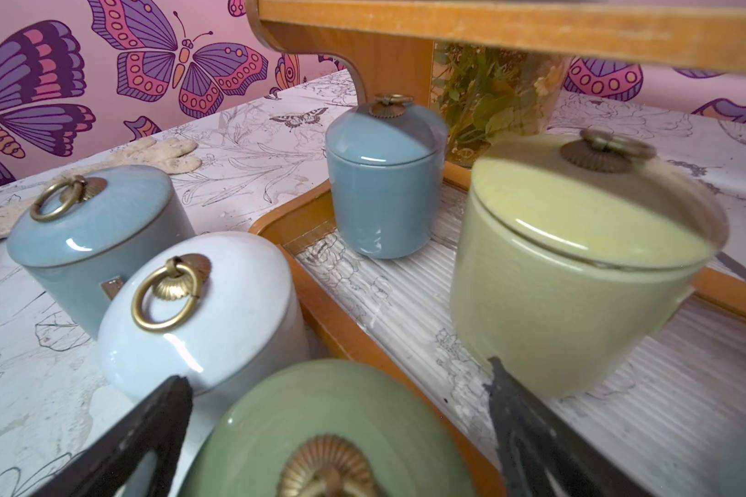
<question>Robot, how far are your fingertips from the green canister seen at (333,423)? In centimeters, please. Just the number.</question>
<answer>1.5</answer>
